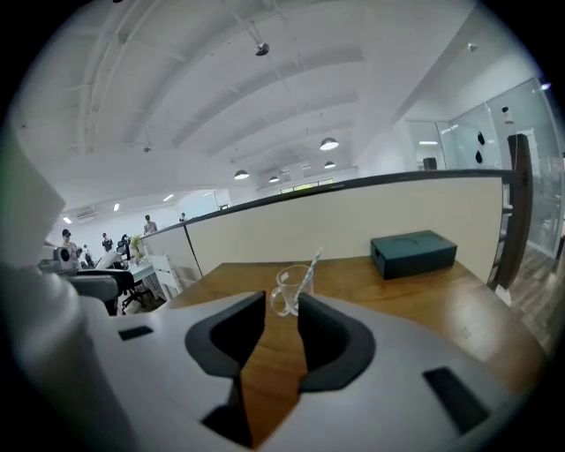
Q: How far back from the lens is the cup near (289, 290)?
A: Estimated at 0.243 m.
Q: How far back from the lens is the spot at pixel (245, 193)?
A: Estimated at 6.695 m.
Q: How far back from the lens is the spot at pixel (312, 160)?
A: Estimated at 5.871 m.
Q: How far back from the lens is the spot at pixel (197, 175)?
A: Estimated at 4.471 m.
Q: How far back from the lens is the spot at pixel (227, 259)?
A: Estimated at 0.699 m.
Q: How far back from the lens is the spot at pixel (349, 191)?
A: Estimated at 0.425 m.
